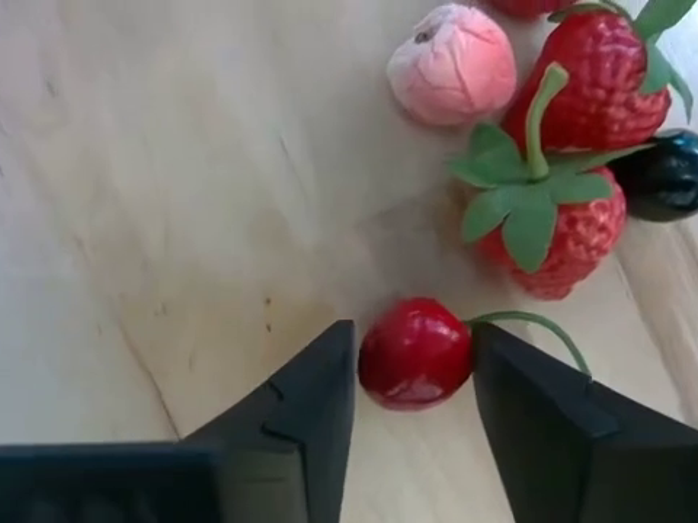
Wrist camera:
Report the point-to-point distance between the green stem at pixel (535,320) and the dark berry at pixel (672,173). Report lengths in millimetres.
48 mm.

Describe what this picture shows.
A dark gripper is around a shiny red cherry on a pale wooden surface, with strawberries, a pink round item and a dark glossy one nearby.

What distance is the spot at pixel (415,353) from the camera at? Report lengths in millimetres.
103 mm.

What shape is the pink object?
Roughly round, like a ball

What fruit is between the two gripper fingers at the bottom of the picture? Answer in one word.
Cherry

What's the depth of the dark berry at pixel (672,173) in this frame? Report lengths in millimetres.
105 mm.

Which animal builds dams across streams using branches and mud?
The beaver

